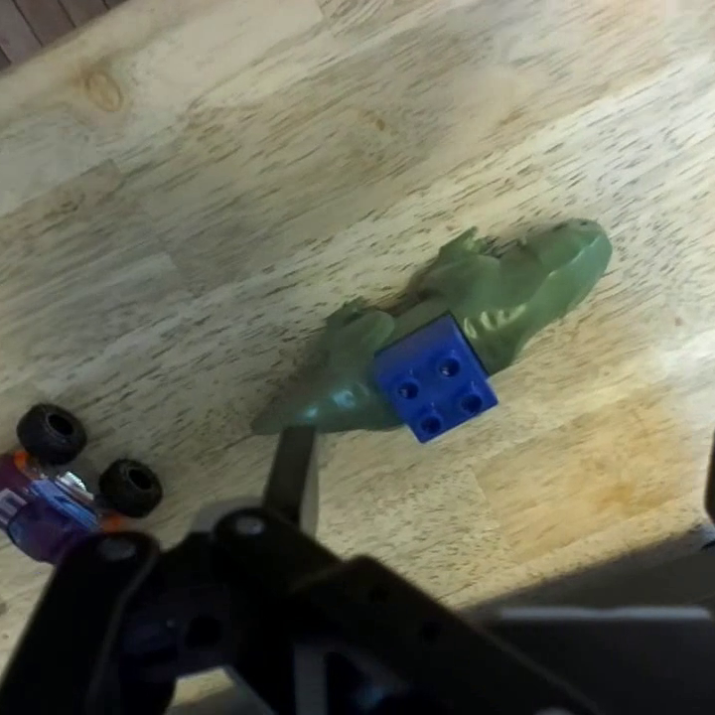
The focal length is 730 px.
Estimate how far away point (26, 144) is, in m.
0.283
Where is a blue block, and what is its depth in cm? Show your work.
Pixel: (434, 380)
Endpoints: (407, 335), (458, 425)
Span in pixels = sqrt((458 - 407)**2 + (425 - 335)**2) = 103 px
True span ~ 3.6 cm
Distance from the camera = focal length * true span / span in pixels = 730 * 3.6 / 103 = 25.5 cm
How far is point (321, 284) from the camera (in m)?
0.311
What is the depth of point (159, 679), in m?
0.112
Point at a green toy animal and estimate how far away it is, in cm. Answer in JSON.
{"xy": [532, 284], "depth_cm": 26.3}
